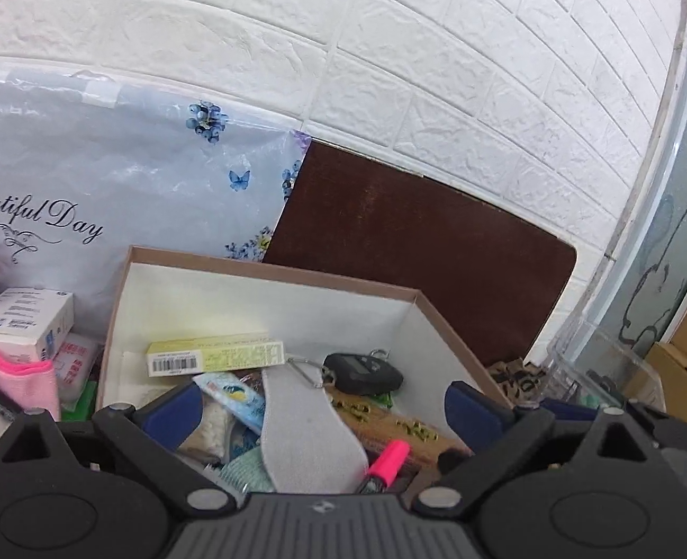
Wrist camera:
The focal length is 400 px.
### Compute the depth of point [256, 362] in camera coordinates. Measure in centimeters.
32.7

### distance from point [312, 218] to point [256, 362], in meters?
0.144

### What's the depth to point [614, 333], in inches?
35.4

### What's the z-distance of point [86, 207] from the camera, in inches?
11.1

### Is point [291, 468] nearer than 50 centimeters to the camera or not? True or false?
true

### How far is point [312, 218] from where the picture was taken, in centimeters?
37.1

